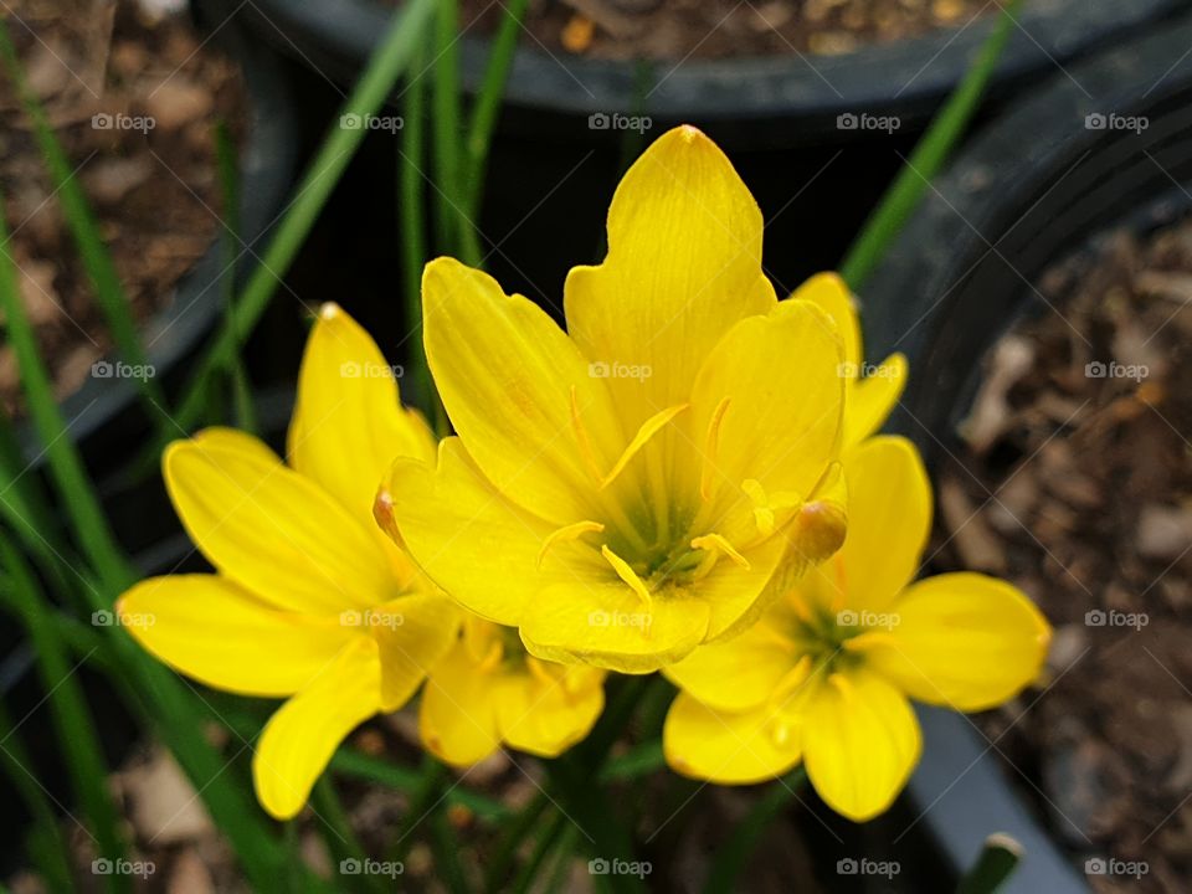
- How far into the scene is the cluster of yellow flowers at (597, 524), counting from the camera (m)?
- Along the camera's viewing axis, the cluster of yellow flowers at (597, 524) is 0.191m out.
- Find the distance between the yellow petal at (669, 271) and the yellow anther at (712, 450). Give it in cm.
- Measured in 3D, the distance from the yellow petal at (669, 271) to the yellow anther at (712, 450) is 2.0cm.
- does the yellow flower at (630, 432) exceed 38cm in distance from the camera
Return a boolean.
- False
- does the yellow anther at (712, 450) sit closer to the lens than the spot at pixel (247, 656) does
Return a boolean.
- True
